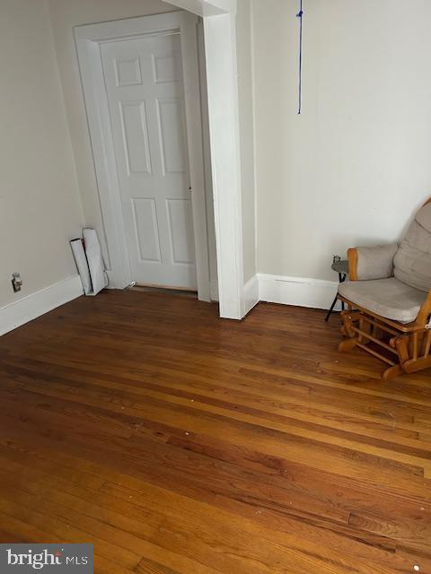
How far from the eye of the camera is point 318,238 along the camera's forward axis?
3.27 m

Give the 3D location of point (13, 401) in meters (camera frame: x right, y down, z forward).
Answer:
(-1.16, 0.65, 2.48)

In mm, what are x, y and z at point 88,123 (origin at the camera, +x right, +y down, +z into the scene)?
(-1090, -1406, 3717)

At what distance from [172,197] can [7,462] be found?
2.43 m

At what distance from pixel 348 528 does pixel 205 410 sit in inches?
36.1

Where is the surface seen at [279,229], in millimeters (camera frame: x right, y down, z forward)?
(501, -452, 3381)

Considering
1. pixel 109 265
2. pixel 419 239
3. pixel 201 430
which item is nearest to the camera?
pixel 201 430

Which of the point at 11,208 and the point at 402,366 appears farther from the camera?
the point at 11,208

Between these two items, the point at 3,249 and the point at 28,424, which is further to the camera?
the point at 3,249

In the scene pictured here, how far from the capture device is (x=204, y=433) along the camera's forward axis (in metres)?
2.12

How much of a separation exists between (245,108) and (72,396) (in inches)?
86.9

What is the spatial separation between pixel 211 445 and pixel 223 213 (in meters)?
1.61

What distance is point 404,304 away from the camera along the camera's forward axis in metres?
2.40

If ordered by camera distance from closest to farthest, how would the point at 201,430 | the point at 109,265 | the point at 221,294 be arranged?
the point at 201,430, the point at 221,294, the point at 109,265

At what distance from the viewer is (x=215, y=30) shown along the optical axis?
2654mm

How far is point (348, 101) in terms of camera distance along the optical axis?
288 cm

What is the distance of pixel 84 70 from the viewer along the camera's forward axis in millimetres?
3553

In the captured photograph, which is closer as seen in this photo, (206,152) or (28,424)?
(28,424)

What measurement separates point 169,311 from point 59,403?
4.27 ft

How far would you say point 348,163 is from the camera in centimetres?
301

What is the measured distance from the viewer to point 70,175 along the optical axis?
387 cm

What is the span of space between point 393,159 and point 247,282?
1.33 metres

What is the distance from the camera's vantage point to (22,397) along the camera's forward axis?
8.22ft
